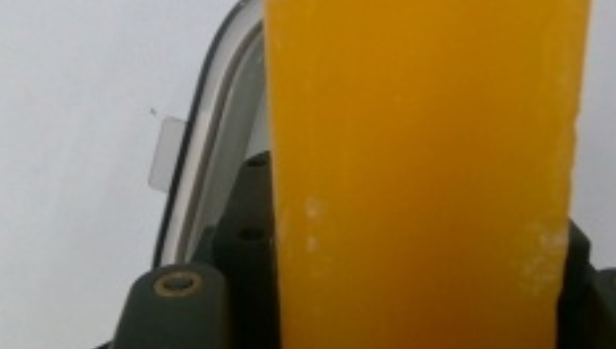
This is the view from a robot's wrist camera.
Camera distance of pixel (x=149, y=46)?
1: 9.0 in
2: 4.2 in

1: 9.0 in

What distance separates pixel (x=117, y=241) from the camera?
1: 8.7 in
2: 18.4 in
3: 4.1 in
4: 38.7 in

1: 8.7 in

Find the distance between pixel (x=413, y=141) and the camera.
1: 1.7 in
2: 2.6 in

2: 2.6 in

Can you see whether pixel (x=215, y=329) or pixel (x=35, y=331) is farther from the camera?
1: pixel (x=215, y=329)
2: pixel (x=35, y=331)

2: pixel (x=35, y=331)

